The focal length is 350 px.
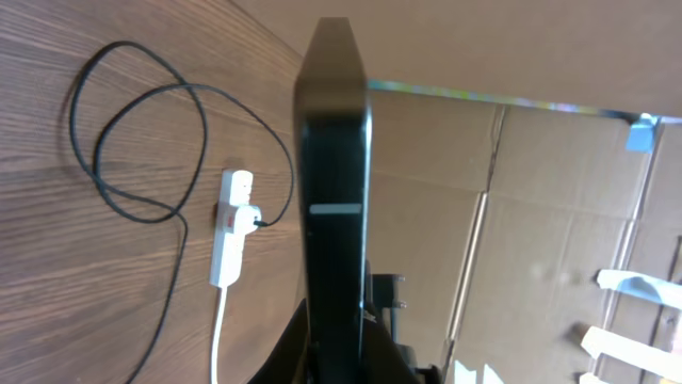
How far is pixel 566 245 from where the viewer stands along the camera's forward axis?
31.16 inches

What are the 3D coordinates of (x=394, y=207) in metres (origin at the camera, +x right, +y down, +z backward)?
(0.139, 0.038, -0.914)

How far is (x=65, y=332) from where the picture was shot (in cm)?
38.0

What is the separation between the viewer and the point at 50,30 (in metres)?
0.313

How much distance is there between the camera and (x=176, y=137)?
47.3 centimetres

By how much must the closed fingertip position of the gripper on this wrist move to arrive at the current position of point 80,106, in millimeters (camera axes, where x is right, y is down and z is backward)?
(-265, -122, -254)

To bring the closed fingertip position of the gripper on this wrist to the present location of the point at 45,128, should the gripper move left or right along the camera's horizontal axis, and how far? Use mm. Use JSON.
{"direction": "left", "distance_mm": 279}

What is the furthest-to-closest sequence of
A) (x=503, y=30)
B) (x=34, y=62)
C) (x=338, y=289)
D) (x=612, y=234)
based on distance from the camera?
(x=612, y=234), (x=503, y=30), (x=34, y=62), (x=338, y=289)

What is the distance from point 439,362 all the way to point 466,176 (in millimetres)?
482

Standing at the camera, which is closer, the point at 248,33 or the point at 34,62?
the point at 34,62

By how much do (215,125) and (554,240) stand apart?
2.522 ft

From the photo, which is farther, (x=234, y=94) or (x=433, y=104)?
(x=433, y=104)

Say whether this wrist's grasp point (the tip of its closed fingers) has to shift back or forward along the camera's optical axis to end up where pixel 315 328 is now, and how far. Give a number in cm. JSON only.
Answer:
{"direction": "back", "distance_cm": 2.7}

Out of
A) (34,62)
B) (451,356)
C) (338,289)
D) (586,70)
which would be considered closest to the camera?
(338,289)

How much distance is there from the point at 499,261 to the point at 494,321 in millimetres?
148

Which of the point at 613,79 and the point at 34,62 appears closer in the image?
the point at 34,62

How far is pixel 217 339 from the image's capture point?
654 mm

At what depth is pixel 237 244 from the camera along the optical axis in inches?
24.38

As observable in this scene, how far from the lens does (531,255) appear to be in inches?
32.07

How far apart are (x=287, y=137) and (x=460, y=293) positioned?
572 mm

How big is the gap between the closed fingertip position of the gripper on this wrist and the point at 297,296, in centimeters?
96.3

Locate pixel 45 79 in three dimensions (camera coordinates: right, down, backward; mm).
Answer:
(-273, -104, -316)

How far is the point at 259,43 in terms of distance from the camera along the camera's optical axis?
60.8 centimetres

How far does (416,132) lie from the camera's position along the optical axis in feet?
2.924

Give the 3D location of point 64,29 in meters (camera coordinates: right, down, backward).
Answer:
(-0.261, -0.154, -0.323)

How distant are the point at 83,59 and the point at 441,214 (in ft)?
2.498

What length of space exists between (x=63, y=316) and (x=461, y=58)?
66.7cm
